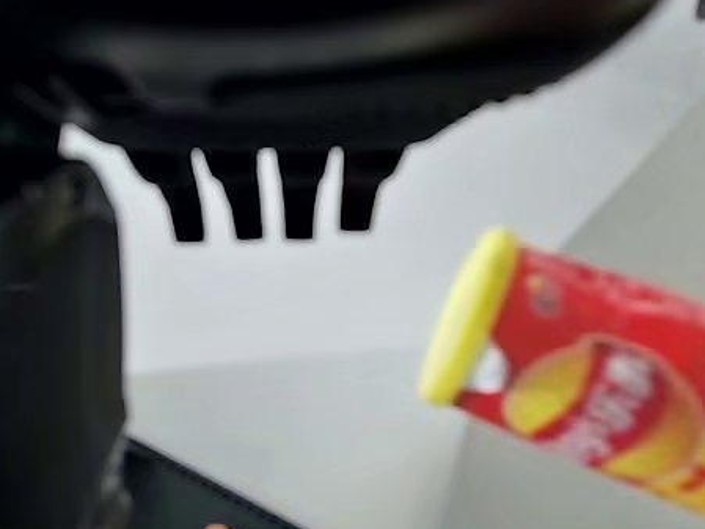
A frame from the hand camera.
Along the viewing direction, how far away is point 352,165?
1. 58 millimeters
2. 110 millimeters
2. 110 millimeters
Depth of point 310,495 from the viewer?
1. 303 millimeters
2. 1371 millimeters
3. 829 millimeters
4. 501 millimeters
3. 829 millimeters
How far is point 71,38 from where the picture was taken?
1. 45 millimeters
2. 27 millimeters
1. 45 millimeters
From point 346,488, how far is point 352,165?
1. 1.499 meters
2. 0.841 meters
2. 0.841 meters
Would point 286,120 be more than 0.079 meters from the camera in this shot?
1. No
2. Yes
1. No
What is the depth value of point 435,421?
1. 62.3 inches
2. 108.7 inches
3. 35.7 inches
3. 35.7 inches
